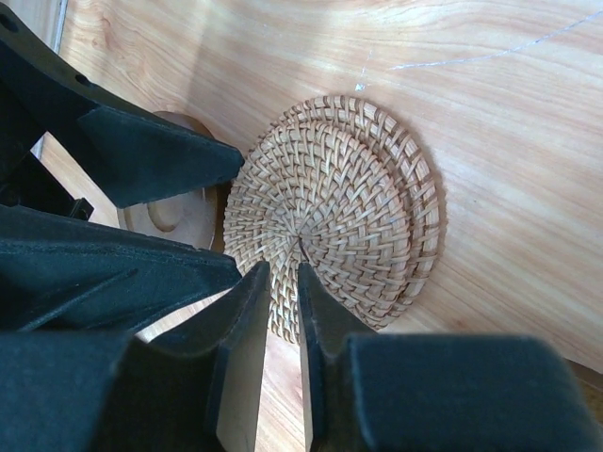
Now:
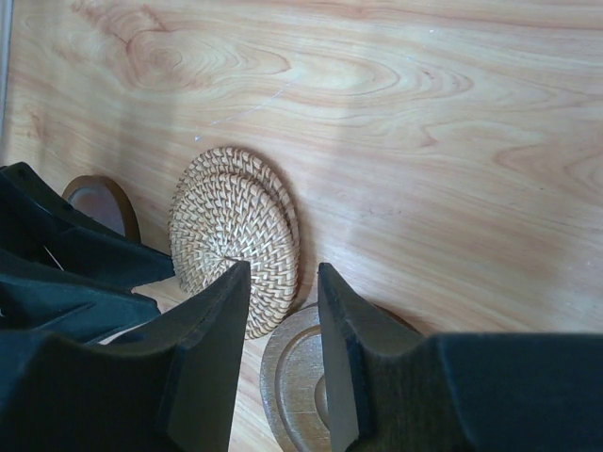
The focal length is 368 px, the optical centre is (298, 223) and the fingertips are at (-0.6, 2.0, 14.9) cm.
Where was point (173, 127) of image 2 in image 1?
[316, 63]
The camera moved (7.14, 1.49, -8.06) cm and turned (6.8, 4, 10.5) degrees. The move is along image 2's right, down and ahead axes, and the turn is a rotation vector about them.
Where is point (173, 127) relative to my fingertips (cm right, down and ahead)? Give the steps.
Same point in image 1: (316, 63)
Lens distortion: small
With the camera's turn undone = (316, 63) rotated by (-6.8, -4, -10.5) degrees = (266, 114)
Disparity in x = 266 - 173 = 93 px
Pixels from centre = 266 - 298 = -32 px
Depth = (focal length * move right - pixels from centre * move ahead) / disparity = (368 * 7.14 - (-32) * (-8.06)) / 93 = (2627.52 - 257.92) / 93 = 2369.6 / 93 = 25.5 cm
Right of the camera = (x - centre x) * depth / focal length = (173 - 298) * 25.5 / 368 = -8.7 cm
Down from the camera = (y - centre y) * depth / focal length = (127 - 223) * 25.5 / 368 = -6.7 cm
From the fingertips = (right, down, depth) - fingertips = (-8.7, -6.7, 25.5) - (-0.6, 2.0, 14.9) = (-8.1, -8.7, 10.6) cm
Between the fingers? no
